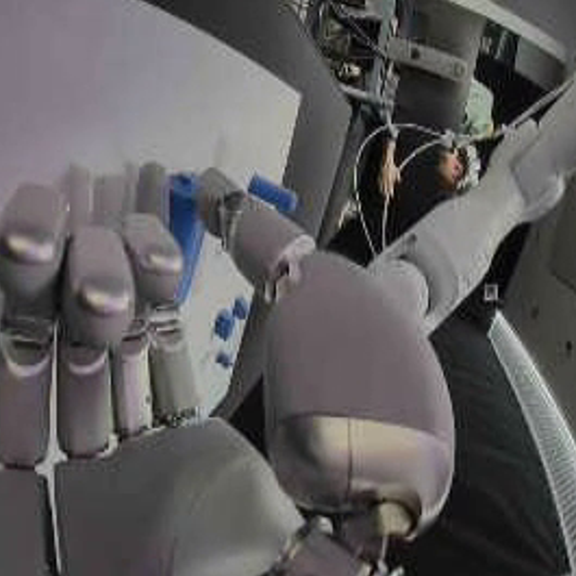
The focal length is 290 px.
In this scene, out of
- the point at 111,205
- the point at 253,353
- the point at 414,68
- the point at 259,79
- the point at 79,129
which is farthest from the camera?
the point at 414,68

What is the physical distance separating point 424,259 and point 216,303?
0.289 m

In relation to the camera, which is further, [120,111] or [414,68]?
[414,68]

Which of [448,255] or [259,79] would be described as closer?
[259,79]

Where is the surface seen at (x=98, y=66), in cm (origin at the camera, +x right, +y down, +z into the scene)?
(-7.5, -7.5, 8.9)

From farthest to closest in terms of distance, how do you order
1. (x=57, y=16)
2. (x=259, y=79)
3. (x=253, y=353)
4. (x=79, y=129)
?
1. (x=253, y=353)
2. (x=259, y=79)
3. (x=79, y=129)
4. (x=57, y=16)

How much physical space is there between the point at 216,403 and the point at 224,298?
200 millimetres

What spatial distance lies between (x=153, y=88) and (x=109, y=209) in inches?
2.20

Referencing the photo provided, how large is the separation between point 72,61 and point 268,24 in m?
0.180

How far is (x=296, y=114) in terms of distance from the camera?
1.060 feet

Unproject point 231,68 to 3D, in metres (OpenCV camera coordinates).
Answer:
(-0.033, -0.122, 0.178)

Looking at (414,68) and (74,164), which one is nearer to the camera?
(74,164)

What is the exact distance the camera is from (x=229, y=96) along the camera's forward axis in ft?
0.613

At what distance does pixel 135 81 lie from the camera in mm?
111

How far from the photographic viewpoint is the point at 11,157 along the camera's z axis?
2.68 inches

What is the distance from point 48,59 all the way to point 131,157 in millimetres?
60

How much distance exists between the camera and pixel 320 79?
37.4 centimetres

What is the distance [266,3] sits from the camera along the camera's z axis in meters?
0.190

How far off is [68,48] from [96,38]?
0.014 meters

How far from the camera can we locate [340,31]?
1183 millimetres

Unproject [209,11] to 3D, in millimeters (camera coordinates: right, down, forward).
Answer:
(-39, -133, 140)

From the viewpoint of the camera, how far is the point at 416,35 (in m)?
1.027

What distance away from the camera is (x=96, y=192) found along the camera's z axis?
0.113 metres
